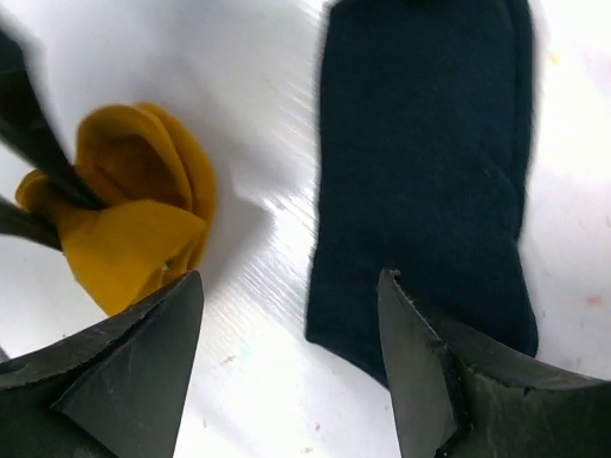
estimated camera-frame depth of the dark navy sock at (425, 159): 18.6 centimeters.
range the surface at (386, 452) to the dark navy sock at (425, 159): 13.3 centimeters.
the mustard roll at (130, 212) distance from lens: 20.1 centimeters.
